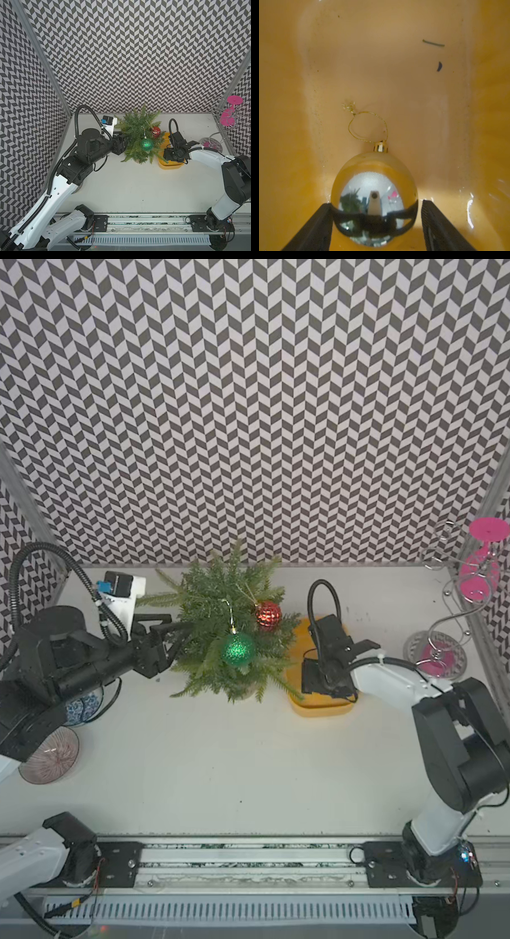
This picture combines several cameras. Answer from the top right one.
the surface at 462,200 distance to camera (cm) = 13
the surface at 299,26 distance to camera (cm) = 11
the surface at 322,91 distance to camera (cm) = 12
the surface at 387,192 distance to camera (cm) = 7
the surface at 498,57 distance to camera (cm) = 11
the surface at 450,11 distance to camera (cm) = 12
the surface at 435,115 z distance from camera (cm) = 12
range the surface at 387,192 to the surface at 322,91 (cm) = 10
